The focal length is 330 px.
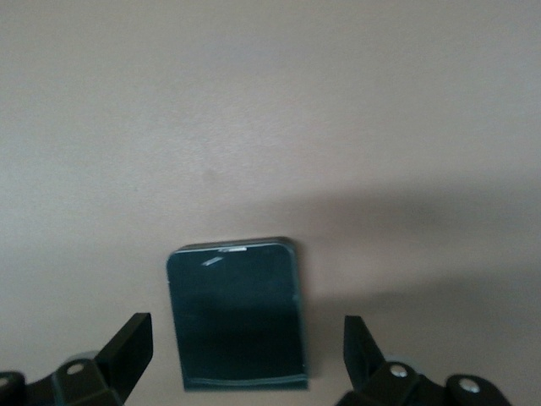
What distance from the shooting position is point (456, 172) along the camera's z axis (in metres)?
0.17

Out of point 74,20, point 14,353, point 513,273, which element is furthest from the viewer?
point 14,353

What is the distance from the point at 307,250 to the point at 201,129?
9.3 cm

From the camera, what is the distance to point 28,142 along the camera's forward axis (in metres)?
0.21

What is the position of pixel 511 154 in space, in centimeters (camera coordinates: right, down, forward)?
(12.4, -2.6, 16.8)

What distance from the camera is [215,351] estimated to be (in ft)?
0.60

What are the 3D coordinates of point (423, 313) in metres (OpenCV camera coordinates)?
(0.083, 0.060, 0.180)

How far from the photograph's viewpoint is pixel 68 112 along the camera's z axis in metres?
0.20

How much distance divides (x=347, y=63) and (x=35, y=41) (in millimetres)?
191

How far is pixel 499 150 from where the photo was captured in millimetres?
168

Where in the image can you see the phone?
(237, 315)

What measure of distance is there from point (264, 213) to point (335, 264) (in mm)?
49

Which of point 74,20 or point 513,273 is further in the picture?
point 74,20

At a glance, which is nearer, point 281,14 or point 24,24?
point 281,14

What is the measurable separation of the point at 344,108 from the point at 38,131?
189 mm

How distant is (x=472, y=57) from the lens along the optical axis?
0.548 feet

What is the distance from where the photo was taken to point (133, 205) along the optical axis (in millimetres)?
199

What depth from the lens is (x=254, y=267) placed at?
0.586 feet
